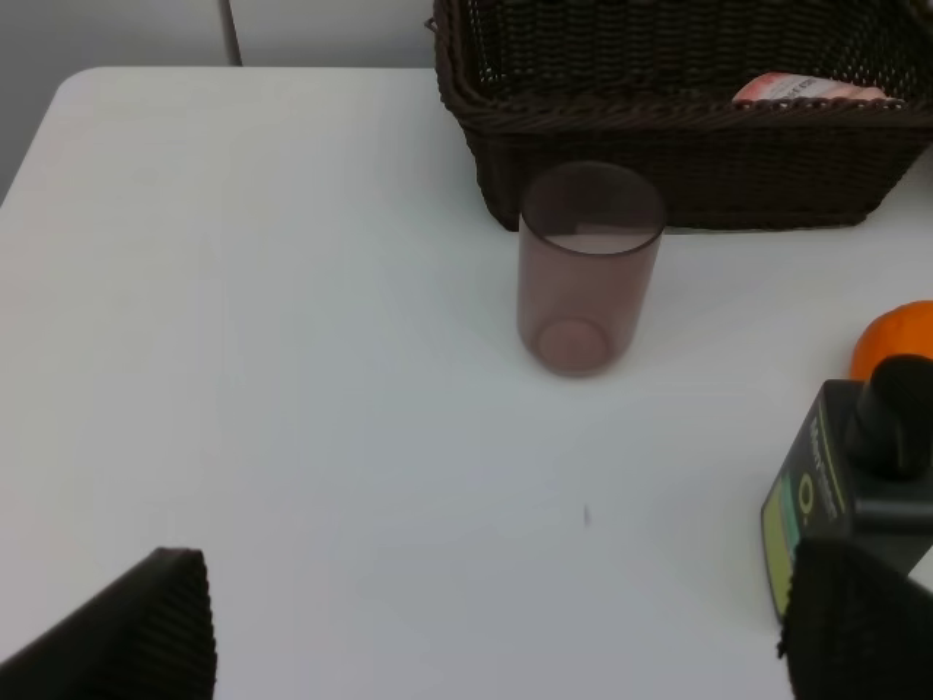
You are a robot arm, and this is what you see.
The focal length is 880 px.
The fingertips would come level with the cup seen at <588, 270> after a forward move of 11.0 in.
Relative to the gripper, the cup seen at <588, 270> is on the right.
